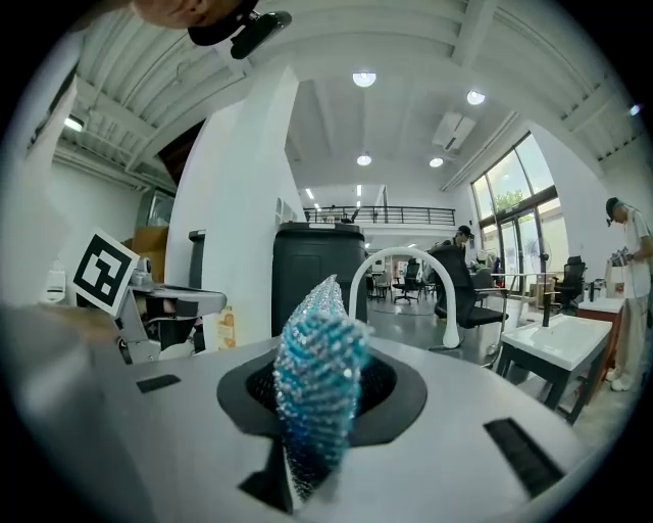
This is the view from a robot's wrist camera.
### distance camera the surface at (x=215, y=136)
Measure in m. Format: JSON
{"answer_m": 1.15}

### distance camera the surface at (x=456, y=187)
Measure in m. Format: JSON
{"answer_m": 4.46}

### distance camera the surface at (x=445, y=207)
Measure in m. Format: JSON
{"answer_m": 4.82}

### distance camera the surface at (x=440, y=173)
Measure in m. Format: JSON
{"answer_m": 4.59}

